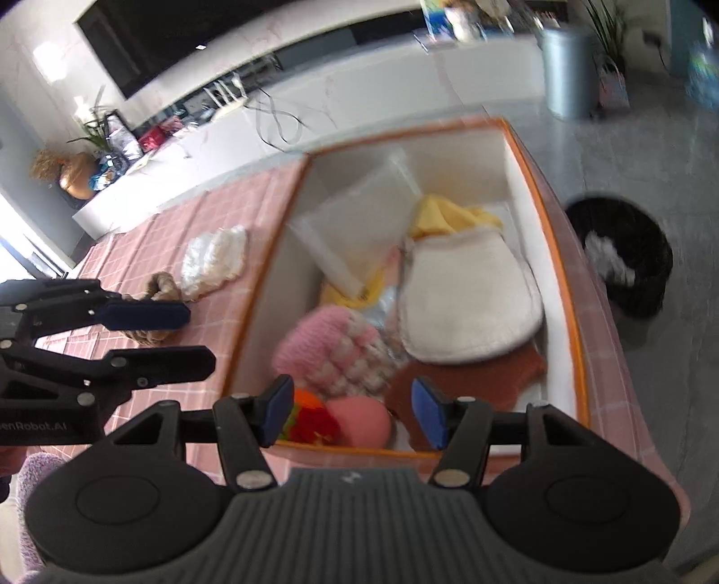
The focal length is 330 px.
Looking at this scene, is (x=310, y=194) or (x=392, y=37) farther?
(x=392, y=37)

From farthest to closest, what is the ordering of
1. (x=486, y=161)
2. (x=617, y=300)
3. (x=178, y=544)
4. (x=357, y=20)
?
(x=357, y=20) > (x=617, y=300) > (x=486, y=161) > (x=178, y=544)

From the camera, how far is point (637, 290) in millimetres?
469

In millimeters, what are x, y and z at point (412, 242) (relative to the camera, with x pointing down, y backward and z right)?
(-68, -350, 61)

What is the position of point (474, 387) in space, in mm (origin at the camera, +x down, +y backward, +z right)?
(59, -238, 89)

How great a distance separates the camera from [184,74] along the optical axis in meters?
1.42

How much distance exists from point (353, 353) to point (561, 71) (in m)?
1.45

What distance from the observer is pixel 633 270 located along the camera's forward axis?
547 millimetres

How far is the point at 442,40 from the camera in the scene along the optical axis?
116.4 cm

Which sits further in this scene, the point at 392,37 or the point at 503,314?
the point at 392,37

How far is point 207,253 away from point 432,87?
1.35 m

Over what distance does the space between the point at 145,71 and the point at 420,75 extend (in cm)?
150.1

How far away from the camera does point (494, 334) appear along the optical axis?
0.801 ft

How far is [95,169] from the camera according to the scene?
187.8 cm

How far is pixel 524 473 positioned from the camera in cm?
5.8

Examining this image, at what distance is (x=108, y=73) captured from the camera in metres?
1.23

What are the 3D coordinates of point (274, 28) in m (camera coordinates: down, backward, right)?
(-1.395, -1.241, -0.401)

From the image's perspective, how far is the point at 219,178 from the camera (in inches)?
68.72

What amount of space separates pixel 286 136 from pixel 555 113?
1.30 meters

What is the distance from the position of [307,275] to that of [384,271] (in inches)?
2.98

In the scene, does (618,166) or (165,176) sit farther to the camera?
(165,176)

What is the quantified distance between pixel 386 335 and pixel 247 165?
1729mm

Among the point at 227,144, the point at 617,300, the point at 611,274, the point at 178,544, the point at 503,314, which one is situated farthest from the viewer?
the point at 227,144
